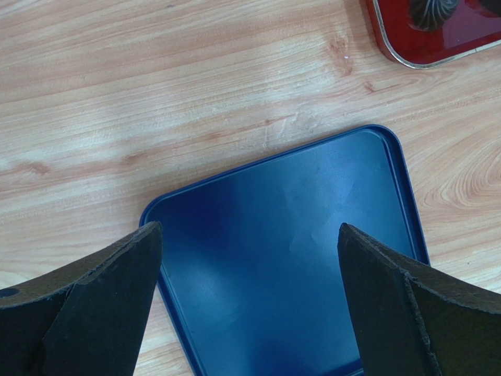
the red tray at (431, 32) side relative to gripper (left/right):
Right
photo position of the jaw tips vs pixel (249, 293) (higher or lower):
Higher
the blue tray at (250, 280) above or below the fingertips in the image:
Below
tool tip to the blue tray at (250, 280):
0.102 m
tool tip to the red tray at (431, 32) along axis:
0.158 m
